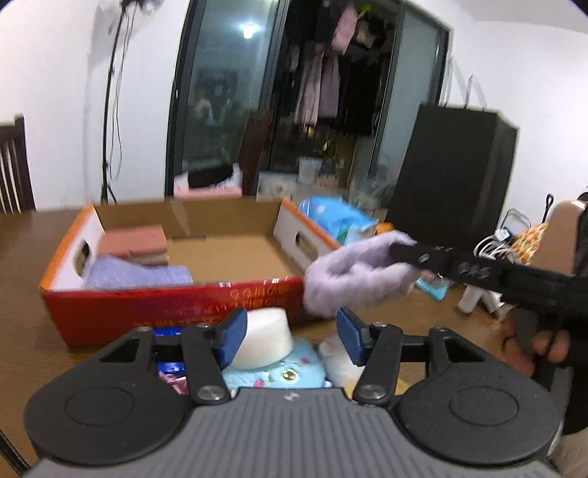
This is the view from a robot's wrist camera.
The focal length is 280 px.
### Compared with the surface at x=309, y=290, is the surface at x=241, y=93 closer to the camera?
no

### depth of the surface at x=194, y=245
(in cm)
Its depth is about 40.7 centimetres.

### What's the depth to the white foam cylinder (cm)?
Depth: 19.8 centimetres.

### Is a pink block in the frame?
yes

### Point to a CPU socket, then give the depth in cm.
I don't see any CPU socket in this image.

